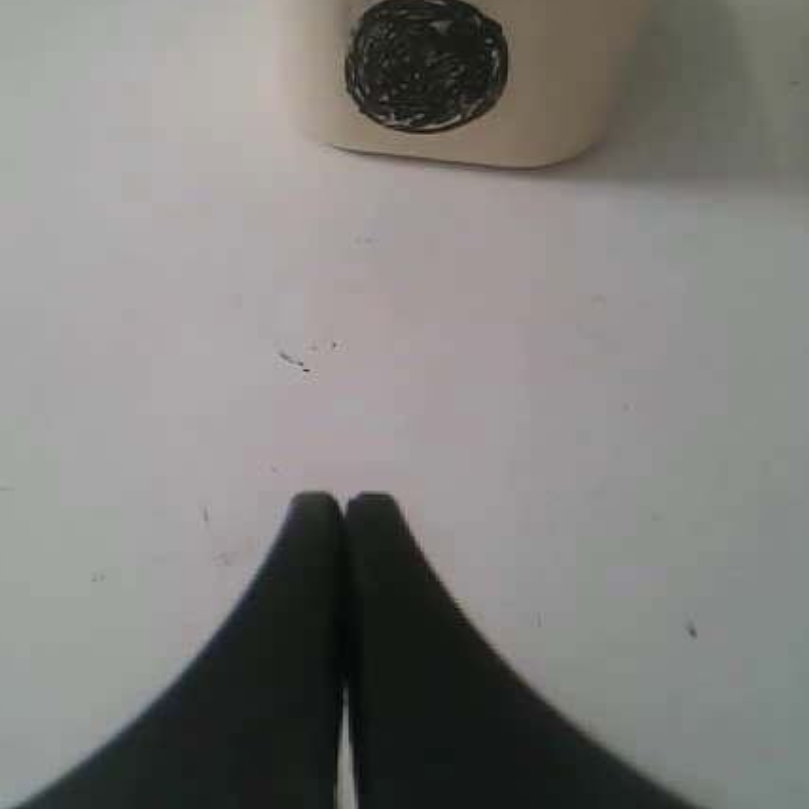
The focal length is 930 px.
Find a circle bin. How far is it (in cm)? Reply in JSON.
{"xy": [482, 59], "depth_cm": 37.5}
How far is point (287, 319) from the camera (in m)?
0.349
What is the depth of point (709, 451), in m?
0.305
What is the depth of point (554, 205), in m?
0.407
